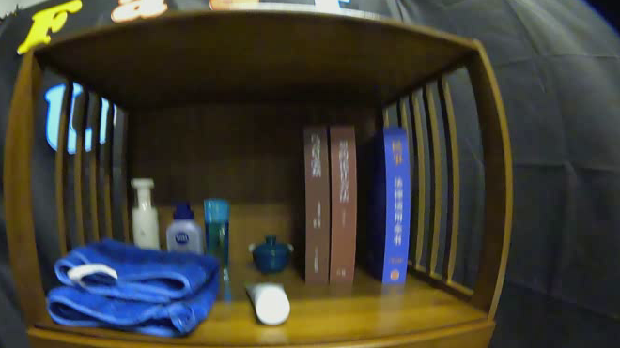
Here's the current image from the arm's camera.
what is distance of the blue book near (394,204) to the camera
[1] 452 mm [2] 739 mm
[1]
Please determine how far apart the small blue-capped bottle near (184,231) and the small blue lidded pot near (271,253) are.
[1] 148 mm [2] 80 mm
[1]
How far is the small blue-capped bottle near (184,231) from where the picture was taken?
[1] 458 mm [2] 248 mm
[1]
